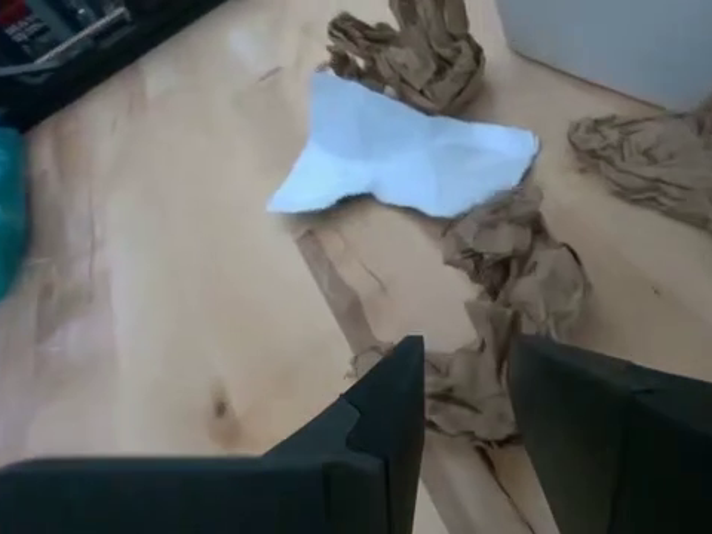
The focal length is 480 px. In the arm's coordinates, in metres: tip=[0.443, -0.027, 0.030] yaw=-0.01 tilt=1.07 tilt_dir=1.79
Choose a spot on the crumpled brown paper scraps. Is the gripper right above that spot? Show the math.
Crumpled brown paper scraps: at (513, 304)
Going straight down, the gripper lands at: (491, 391)
Offset right in the picture: about 0.011 m
Offset up in the picture: about 0.015 m
Picture right, in the arm's axes = (cos(yaw), sin(yaw)) = (cos(-0.01), sin(-0.01)) = (1.000, -0.010)
Picture up, in the arm's axes = (-sin(yaw), cos(yaw)) = (0.010, 1.000)
Move = offset right * picture right + offset up * picture up = 0.011 * (1.000, -0.010) + 0.015 * (0.010, 1.000) = (0.011, 0.015) m
Target = tip + move = (0.443, -0.027) + (0.011, 0.015) = (0.454, -0.012) m
Distance to move = sqrt(0.011^2 + 0.015^2) = 0.019 m
Lined up (within 0.02 m)? 0.019 < 0.02, so yes
